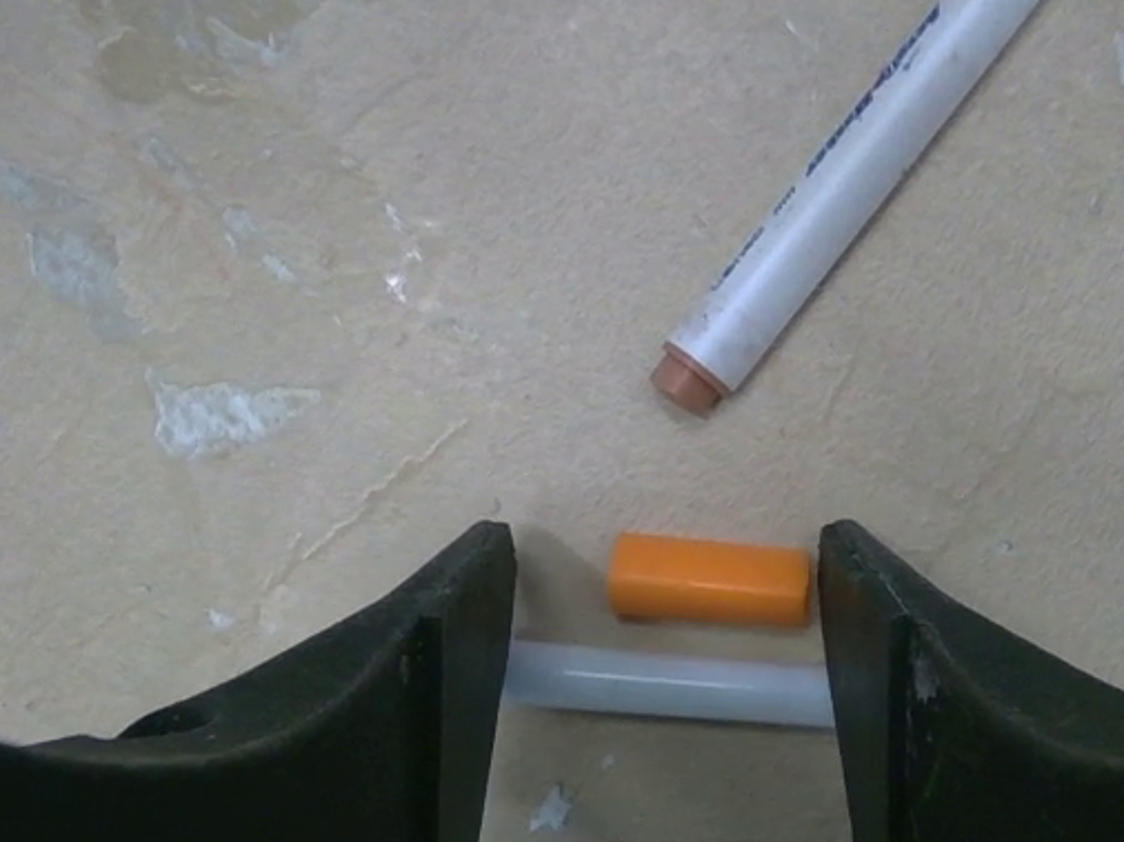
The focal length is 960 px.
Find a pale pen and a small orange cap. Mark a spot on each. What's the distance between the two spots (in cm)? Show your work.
Pale pen: at (671, 683), depth ≈ 15.3 cm
Small orange cap: at (711, 578), depth ≈ 14.7 cm
Offset in the image plane ≈ 1.8 cm
Depth offset = 15.3 - 14.7 = 0.6 cm
Total distance = sqrt(offset in the image plane^2 + depth offset^2) = sqrt(1.8^2 + 0.6^2) = 1.9 cm
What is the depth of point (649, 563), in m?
0.148
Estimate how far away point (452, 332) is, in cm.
15.9
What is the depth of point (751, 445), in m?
0.154
